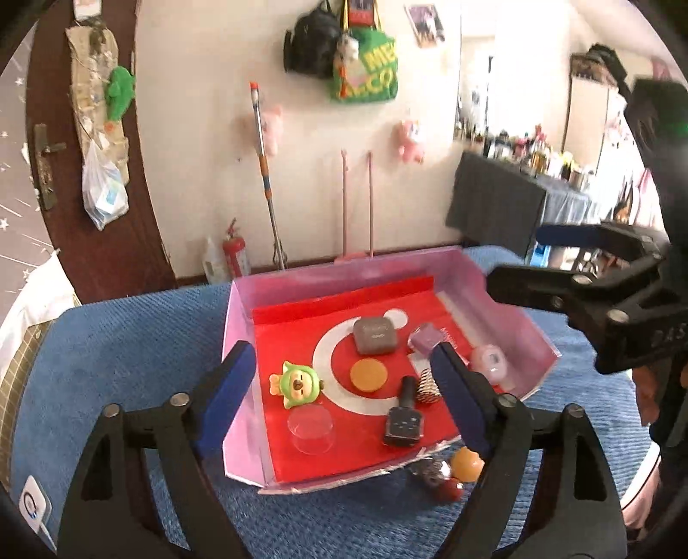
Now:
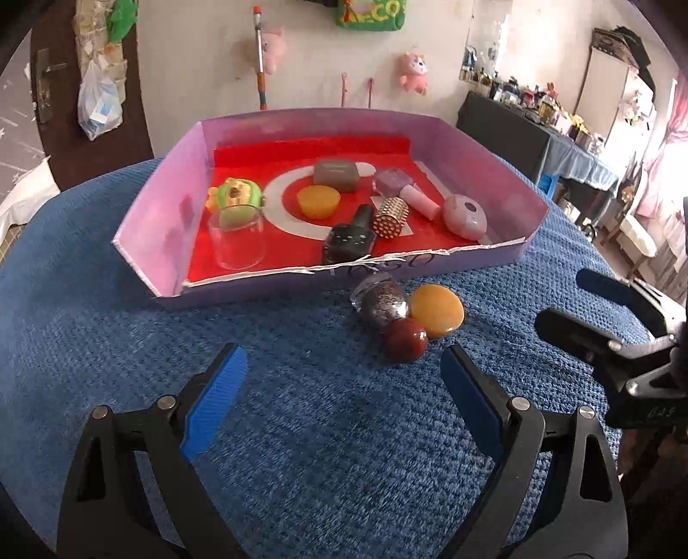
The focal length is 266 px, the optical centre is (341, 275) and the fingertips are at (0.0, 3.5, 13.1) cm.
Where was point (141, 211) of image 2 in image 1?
[232, 426]
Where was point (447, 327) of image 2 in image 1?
[476, 475]
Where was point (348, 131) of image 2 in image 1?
[377, 278]
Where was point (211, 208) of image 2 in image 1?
[275, 395]
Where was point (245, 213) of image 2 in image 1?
[310, 402]
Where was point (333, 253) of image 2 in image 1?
[394, 441]
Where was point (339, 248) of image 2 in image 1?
[398, 437]
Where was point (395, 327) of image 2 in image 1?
[443, 487]
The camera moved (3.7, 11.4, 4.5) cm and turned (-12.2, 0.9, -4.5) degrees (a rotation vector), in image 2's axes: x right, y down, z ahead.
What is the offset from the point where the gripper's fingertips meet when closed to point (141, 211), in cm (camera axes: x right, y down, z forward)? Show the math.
Match in image 1: (232, 426)
Lens distortion: too large to triangulate
Estimated depth ≈ 13.2 cm
Right of the camera ≈ -12.9 cm
Down from the camera ≈ -4.1 cm
From the fingertips = (right, down, depth) - fingertips = (-12.9, -4.1, 13.2) - (0.0, 3.5, 13.1) = (-12.9, -7.6, 0.1) cm
Between the fingers? no
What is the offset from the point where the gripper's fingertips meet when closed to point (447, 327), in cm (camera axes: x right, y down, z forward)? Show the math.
Match in image 1: (476, 475)
Lens distortion: too large to triangulate
Estimated depth ≈ 14.9 cm
Right of the camera ≈ 6.4 cm
Down from the camera ≈ 3.1 cm
From the fingertips = (right, down, depth) - fingertips = (6.4, 3.1, 14.9) - (0.0, 3.5, 13.1) = (6.4, -0.4, 1.8) cm
Between the fingers? no
